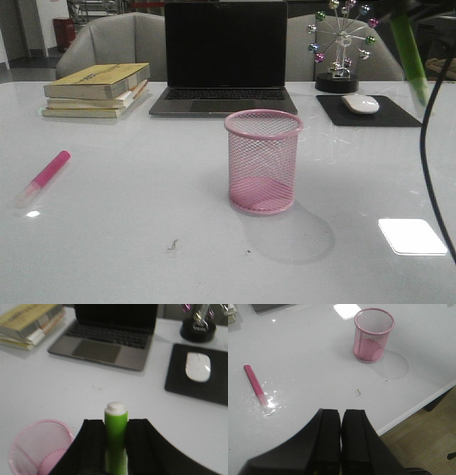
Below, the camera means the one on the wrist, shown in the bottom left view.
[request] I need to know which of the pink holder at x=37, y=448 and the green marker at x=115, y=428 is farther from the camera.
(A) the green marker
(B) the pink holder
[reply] B
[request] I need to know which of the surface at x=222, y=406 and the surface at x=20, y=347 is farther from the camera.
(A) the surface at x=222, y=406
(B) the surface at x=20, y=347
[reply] B
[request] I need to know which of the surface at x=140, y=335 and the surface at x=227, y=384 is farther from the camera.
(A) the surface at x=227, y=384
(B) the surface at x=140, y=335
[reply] B
